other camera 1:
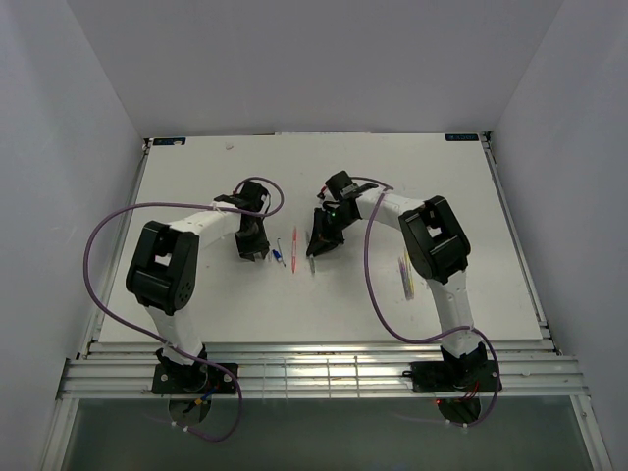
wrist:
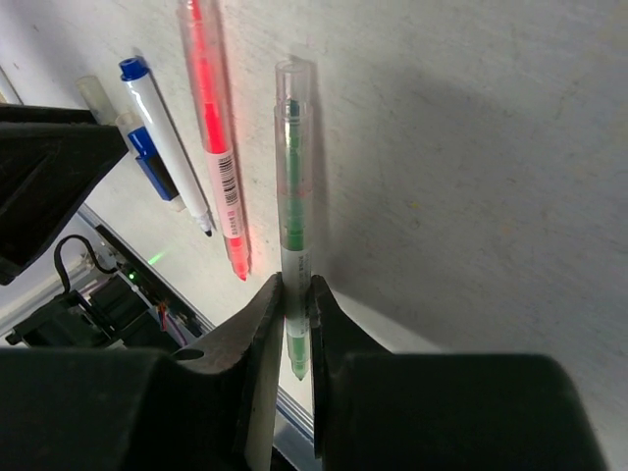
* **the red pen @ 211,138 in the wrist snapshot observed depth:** 12.2 cm
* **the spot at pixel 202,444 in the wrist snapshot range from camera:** 5.0 cm
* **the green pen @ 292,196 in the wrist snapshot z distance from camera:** 11.3 cm
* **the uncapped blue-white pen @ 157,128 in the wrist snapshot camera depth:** 14.9 cm
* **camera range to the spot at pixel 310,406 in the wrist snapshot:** 32.2 cm
